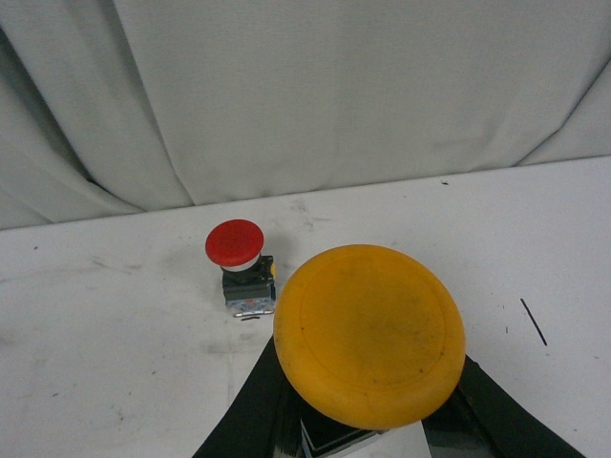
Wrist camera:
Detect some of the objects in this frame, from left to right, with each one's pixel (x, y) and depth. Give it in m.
1. grey curtain: [107, 107]; 0.262 m
2. red push button: [235, 243]; 0.244 m

